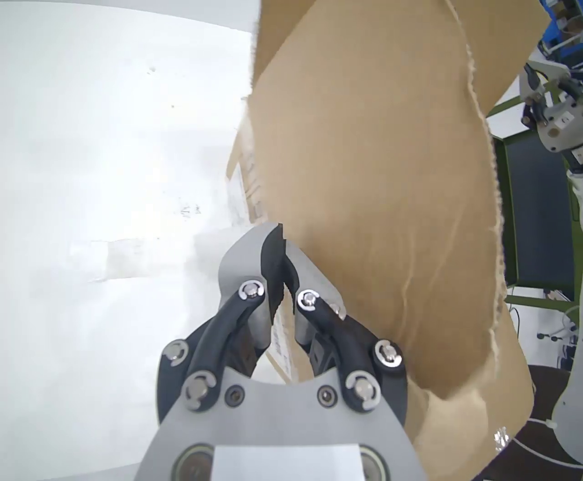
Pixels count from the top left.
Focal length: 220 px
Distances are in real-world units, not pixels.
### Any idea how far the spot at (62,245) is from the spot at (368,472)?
32.7 cm.

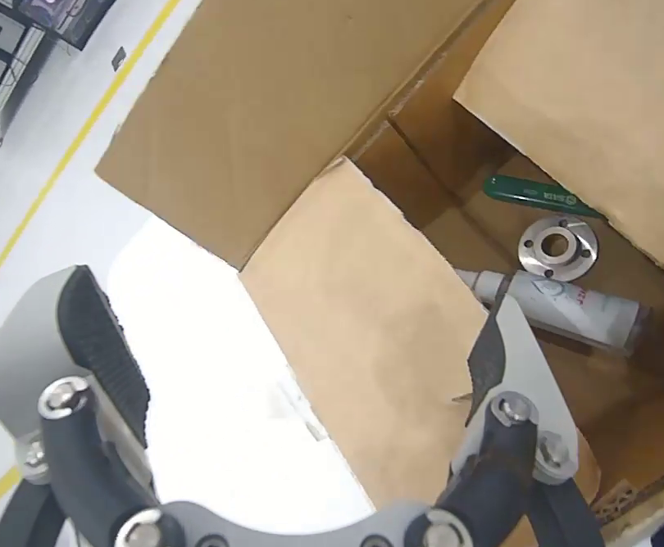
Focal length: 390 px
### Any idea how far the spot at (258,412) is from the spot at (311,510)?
11.9 cm.

